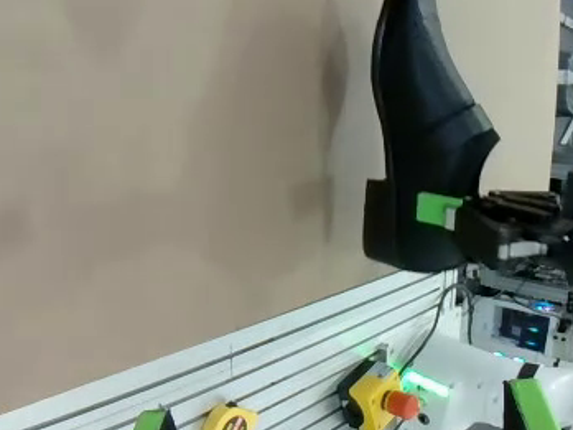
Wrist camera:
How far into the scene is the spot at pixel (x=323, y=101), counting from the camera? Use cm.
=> 50.5 centimeters.
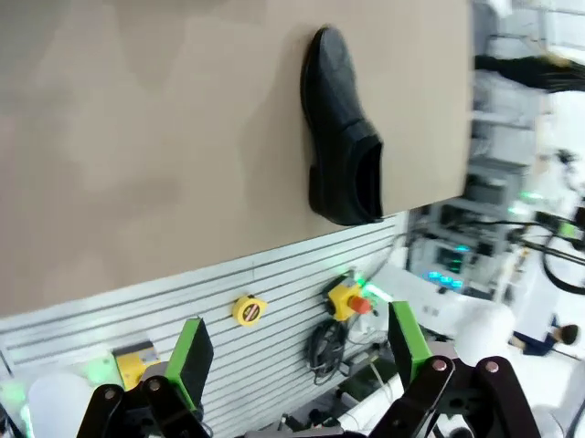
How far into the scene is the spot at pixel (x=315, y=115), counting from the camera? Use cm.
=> 40.8 centimeters.
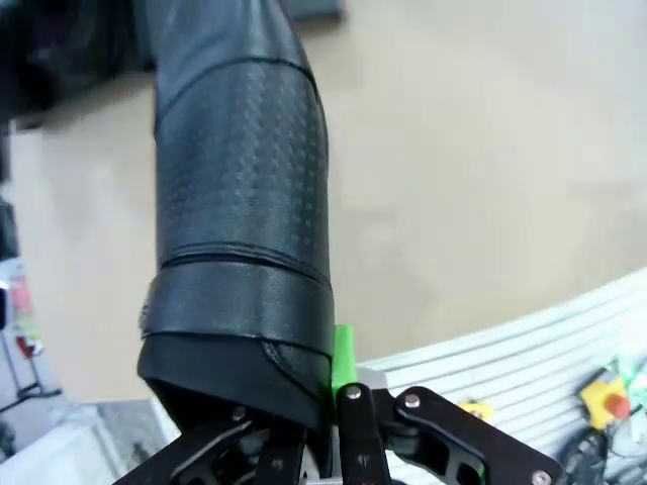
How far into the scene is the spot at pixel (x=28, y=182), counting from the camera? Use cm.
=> 39.0 centimeters.
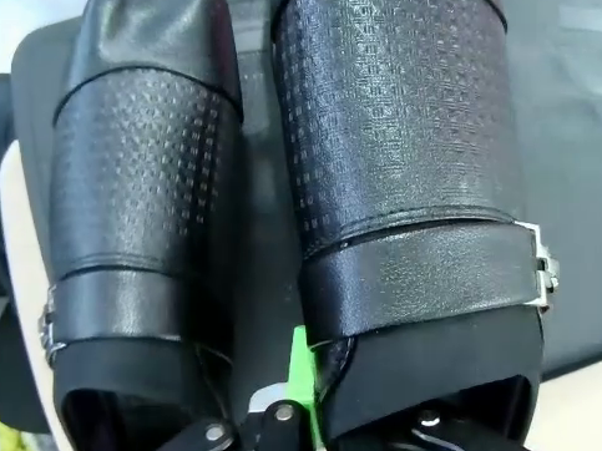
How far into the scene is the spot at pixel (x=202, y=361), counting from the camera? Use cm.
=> 14.2 centimeters.
